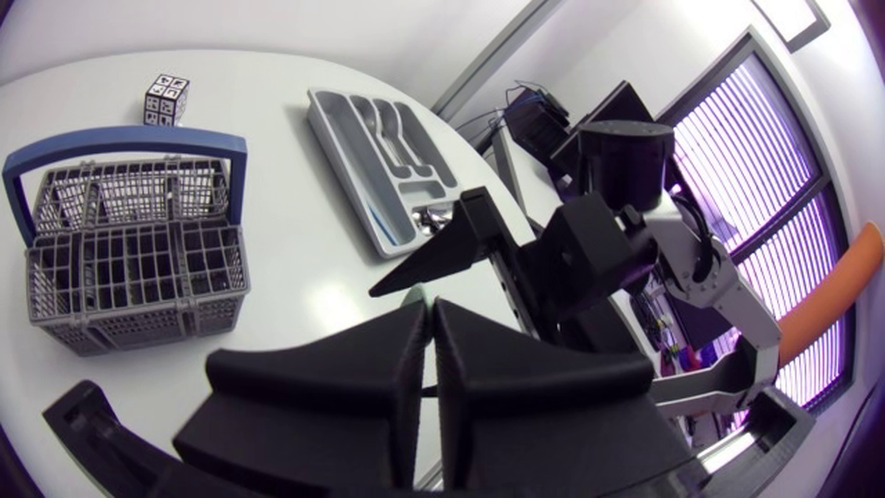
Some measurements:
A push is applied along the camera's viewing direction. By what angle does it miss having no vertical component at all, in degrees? ~38 deg
